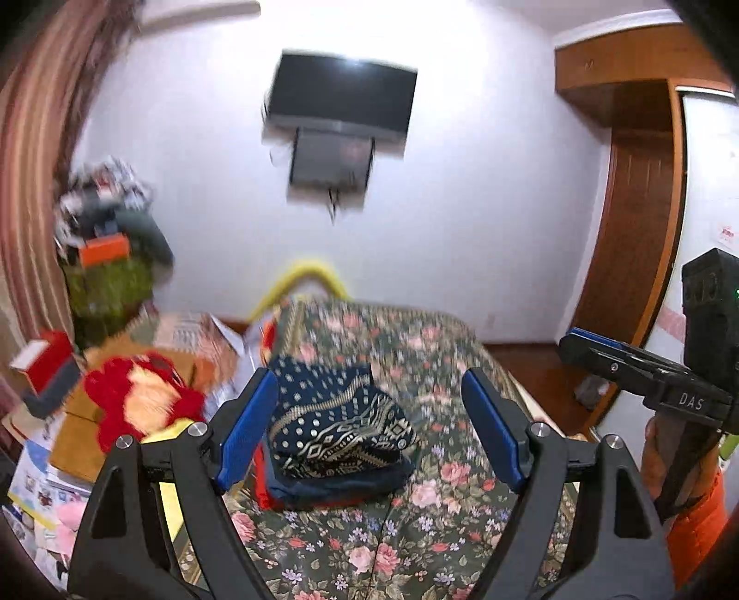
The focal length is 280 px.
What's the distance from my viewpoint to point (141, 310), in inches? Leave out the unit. 48.4
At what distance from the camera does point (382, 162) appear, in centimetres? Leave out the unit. 138.5
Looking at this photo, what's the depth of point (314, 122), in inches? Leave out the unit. 46.6
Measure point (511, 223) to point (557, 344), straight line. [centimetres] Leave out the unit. 130.0
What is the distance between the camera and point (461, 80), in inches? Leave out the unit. 48.6
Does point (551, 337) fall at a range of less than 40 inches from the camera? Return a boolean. false
